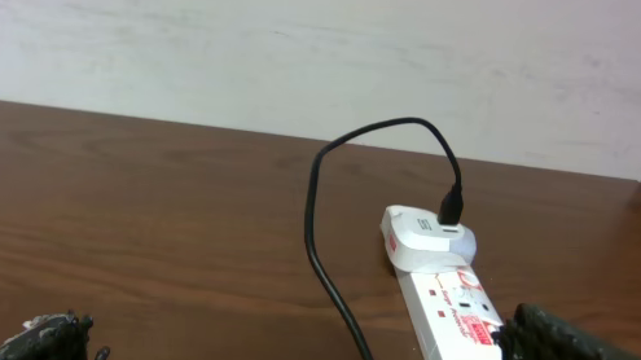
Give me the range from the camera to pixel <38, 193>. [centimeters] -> The camera is 39.9cm from pixel <38, 193>.
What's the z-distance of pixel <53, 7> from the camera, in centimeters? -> Approximately 51.7cm.
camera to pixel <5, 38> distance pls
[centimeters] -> Close to 52.9cm.
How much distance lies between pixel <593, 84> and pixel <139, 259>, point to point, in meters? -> That's roughly 0.634m.
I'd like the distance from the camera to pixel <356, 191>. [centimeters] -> Pixel <356, 191> sits about 50.7cm away.
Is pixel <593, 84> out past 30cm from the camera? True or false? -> True
